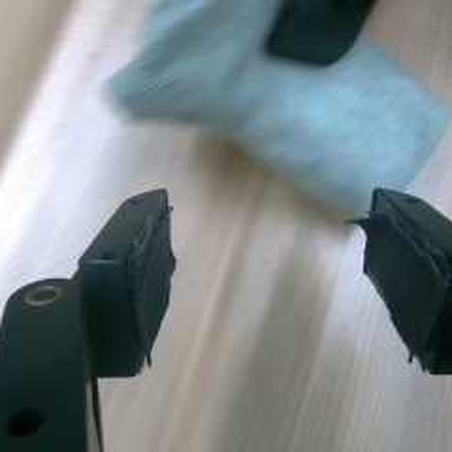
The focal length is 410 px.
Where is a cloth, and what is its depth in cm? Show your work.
Position in the image: (341, 121)
Endpoints: (143, 28), (426, 158)
Size in pixels = √((426 − 143)² + (158 − 28)²) = 311 px
Real size ≈ 9.1 cm
Distance from the camera = focal length × real size ÷ size in pixels = 410 × 9.1 ÷ 311 = 12.0 cm
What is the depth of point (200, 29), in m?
0.10
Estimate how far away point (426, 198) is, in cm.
14.2
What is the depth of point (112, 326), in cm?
7.8
